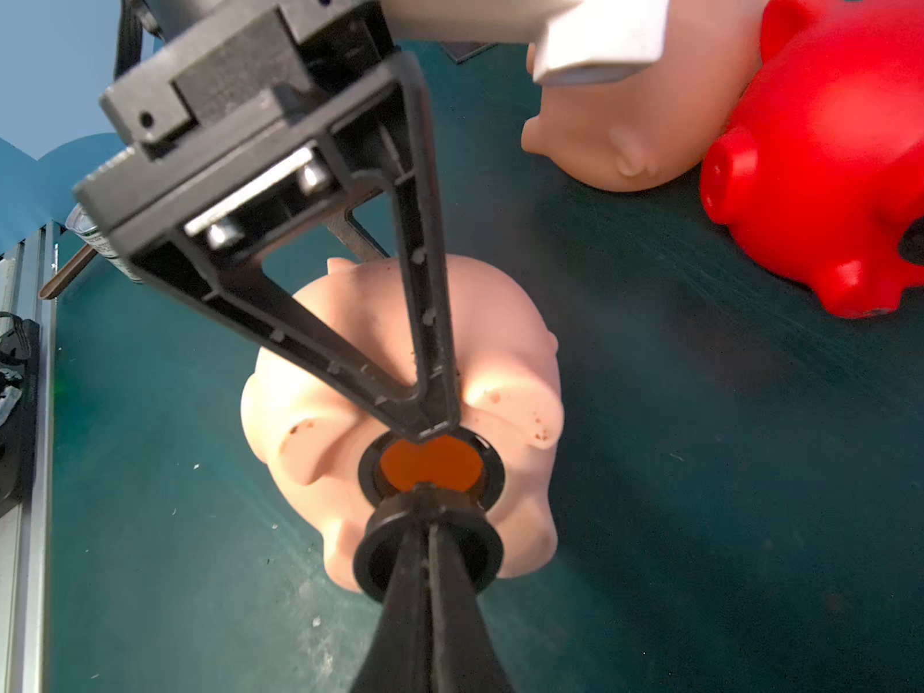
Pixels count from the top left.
the rounded peach-pink plastic piggy bank at <629, 133> horizontal offset from tool tip: Right: 10.9 cm
fingertips to the rounded peach-pink plastic piggy bank at <629, 133> along approach axis: 16.2 cm
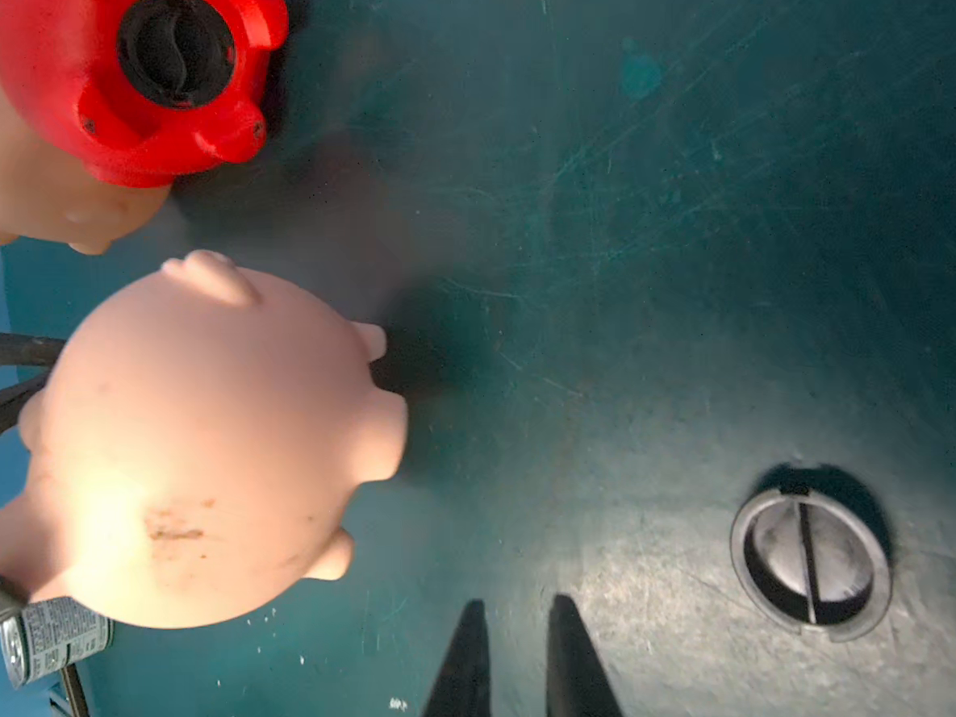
the red piggy bank at <136, 18> horizontal offset from tool tip: Left: 14.6 cm
fingertips to the rounded peach-pink plastic piggy bank at <211, 424> along approach axis: 6.3 cm
